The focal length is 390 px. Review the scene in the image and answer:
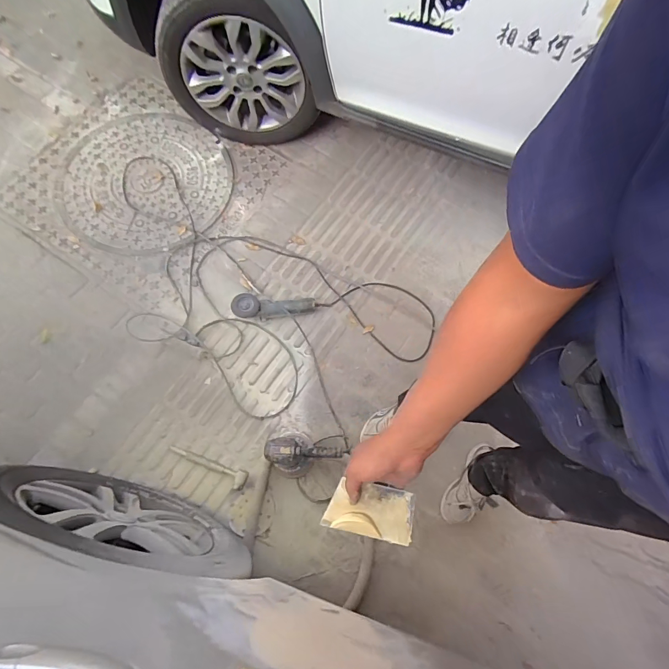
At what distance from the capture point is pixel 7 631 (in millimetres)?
392

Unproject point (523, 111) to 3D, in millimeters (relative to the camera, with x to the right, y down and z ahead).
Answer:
(516, -609, 1056)

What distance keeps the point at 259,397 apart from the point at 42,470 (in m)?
0.612

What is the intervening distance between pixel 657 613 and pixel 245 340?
5.043ft

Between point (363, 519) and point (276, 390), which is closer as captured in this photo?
point (363, 519)

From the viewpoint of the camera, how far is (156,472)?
1.240 meters

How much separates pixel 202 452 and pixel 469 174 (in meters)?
1.571

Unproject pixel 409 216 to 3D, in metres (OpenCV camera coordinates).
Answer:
(0.313, -0.496, 1.626)

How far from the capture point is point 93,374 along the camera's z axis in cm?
135.3

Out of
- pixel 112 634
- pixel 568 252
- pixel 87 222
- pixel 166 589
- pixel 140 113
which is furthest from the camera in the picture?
pixel 140 113

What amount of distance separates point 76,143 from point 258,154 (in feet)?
2.702

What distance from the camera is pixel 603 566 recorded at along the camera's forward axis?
1222 millimetres

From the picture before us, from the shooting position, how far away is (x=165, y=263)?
1499 millimetres

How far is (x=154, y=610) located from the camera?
49.6 centimetres

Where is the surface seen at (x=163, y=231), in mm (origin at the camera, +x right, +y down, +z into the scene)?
(-690, -417, 1562)

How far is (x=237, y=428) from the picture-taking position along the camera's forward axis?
1.299 meters

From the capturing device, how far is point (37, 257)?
4.784 ft

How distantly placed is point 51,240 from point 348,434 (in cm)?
136.6

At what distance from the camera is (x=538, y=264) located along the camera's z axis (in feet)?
1.043

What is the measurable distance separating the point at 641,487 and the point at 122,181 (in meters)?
1.919

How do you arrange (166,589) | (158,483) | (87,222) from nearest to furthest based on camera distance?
(166,589) → (158,483) → (87,222)

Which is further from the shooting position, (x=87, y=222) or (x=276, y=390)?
(x=87, y=222)

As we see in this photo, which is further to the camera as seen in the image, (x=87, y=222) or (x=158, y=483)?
(x=87, y=222)
